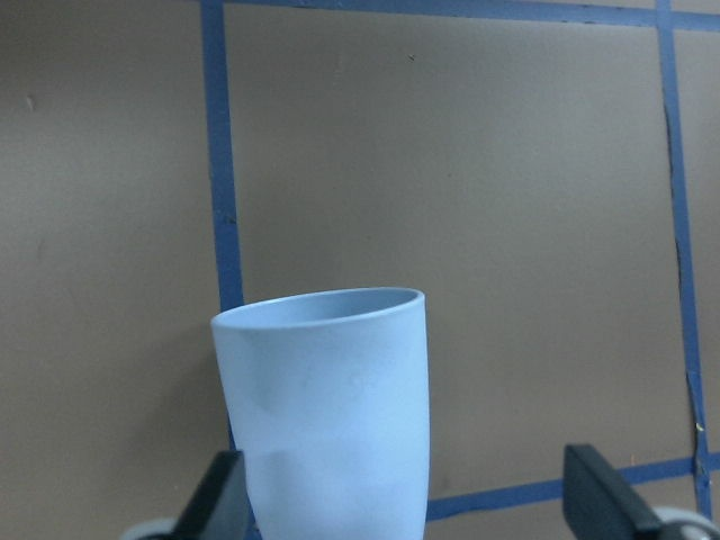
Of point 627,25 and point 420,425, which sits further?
point 627,25

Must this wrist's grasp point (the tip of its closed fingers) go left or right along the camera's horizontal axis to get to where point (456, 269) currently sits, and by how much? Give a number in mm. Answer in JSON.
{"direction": "right", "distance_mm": 36}

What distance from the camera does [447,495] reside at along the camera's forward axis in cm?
26.2

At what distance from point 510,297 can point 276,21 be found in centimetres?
18.0

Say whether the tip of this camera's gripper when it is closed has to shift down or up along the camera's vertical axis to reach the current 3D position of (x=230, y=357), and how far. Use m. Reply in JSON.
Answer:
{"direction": "up", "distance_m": 0.029}

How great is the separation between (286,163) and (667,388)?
24.3 cm

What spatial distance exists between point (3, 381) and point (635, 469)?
1.033 feet

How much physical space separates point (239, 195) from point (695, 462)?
29.1cm

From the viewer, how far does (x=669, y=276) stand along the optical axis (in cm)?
29.7

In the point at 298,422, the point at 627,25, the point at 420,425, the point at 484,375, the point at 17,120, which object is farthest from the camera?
the point at 627,25

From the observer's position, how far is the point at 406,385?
0.185m

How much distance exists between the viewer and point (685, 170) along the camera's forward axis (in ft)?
0.993

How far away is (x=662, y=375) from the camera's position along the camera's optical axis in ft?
0.961

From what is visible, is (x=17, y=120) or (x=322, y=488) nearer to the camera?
(x=322, y=488)

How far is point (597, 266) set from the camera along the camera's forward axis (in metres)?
0.286

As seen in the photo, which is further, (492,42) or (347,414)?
(492,42)

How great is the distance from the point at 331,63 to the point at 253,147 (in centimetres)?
5.8

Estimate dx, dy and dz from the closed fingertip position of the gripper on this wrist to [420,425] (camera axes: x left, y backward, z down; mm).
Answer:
(-10, -35, 0)

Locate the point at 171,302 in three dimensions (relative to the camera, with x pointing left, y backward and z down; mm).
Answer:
(86, -235, 14)

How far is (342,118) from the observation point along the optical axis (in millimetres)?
257

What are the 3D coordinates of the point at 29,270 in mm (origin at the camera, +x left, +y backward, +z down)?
(142, -223, -1)

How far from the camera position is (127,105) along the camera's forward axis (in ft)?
0.768

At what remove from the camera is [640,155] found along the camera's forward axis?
296 millimetres

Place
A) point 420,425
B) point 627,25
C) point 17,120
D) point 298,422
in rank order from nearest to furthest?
1. point 298,422
2. point 420,425
3. point 17,120
4. point 627,25

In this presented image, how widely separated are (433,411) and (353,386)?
10.2 centimetres

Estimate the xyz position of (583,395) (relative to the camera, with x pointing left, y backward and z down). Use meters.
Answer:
(-0.119, -0.281, 0.067)

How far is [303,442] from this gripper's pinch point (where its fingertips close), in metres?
0.034
